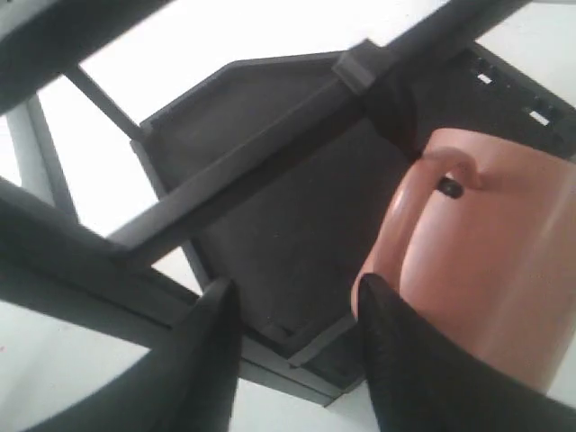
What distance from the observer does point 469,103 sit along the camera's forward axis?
0.288 metres

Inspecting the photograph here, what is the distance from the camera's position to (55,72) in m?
0.084

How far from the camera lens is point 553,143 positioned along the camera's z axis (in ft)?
0.851

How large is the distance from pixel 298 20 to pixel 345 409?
0.514 m

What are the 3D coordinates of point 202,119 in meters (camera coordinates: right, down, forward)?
(-0.065, -0.061, 0.342)

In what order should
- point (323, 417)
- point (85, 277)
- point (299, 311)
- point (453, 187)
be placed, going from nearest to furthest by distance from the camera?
1. point (85, 277)
2. point (453, 187)
3. point (299, 311)
4. point (323, 417)

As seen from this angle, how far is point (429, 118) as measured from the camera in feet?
0.948

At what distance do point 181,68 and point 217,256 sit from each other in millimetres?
456

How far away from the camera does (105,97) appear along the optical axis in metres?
0.322

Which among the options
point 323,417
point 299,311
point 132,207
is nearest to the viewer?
point 299,311

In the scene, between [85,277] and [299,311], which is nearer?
[85,277]

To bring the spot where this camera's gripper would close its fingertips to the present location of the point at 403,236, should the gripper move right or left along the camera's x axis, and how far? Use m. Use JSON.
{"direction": "right", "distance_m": 0.038}

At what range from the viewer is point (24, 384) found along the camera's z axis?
47.2 cm

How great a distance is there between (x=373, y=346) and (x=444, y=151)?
89 mm

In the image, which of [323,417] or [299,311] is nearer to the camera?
[299,311]

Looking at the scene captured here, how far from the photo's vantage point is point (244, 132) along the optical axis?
1.053 ft

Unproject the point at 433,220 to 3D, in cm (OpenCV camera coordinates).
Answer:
(5.4, 0.8, 16.5)

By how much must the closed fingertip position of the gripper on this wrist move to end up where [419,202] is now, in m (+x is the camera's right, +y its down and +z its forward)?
(0.043, -0.031, 0.022)

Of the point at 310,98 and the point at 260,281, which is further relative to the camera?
the point at 260,281

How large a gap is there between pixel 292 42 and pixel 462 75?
0.368 m

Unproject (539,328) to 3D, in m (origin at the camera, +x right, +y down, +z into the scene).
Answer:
(0.084, 0.044, 0.150)

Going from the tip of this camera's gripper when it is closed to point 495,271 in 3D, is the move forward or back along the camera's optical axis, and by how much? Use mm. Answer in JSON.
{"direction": "forward", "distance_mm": 31}

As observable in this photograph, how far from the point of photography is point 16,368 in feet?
1.592

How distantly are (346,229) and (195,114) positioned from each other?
0.157m

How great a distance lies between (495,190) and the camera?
6.27 inches

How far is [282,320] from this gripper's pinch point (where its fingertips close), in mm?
136

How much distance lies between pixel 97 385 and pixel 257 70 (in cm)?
34.9
